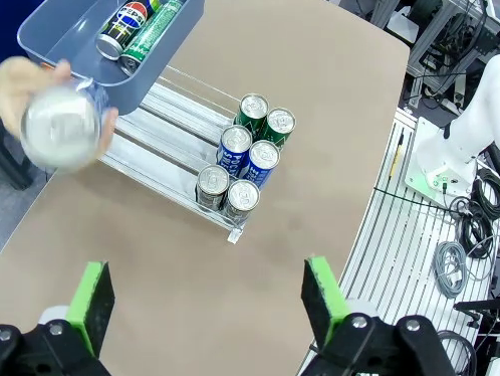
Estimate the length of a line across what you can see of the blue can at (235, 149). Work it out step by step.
True size ~ 4.6 cm
Edge pixels: (220, 143), (246, 154)
Size in pixels = sqrt((246 - 220)**2 + (154 - 143)**2) = 28 px
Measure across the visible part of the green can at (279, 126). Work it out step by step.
True size ~ 4.9 cm
Edge pixels: (266, 119), (291, 133)
Size in pixels = sqrt((291 - 266)**2 + (133 - 119)**2) = 29 px
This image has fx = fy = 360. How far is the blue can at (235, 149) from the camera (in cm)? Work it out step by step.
Distance from the camera = focal length * true size / size in pixels = 360 * 4.6 / 28 = 59.1 cm
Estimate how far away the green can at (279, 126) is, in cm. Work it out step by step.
Distance from the camera = focal length * true size / size in pixels = 360 * 4.9 / 29 = 60.8 cm
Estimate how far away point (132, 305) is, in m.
0.60
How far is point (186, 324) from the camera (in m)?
0.60
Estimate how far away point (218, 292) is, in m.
0.62
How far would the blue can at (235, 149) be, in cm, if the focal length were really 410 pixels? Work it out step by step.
Distance from the camera = focal length * true size / size in pixels = 410 * 4.6 / 28 = 67.4 cm
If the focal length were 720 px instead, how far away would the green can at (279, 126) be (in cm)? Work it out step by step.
Distance from the camera = focal length * true size / size in pixels = 720 * 4.9 / 29 = 121.7 cm
